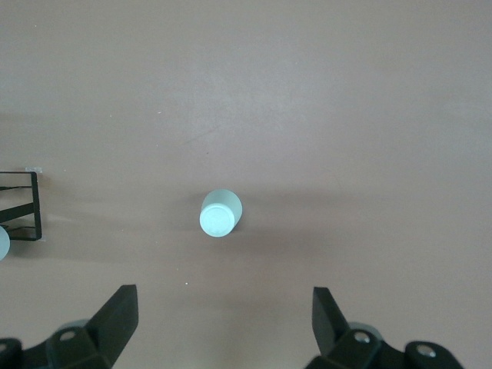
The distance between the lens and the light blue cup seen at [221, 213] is forty-seven centimetres.
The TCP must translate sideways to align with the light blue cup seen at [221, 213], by three centimetres to the left.
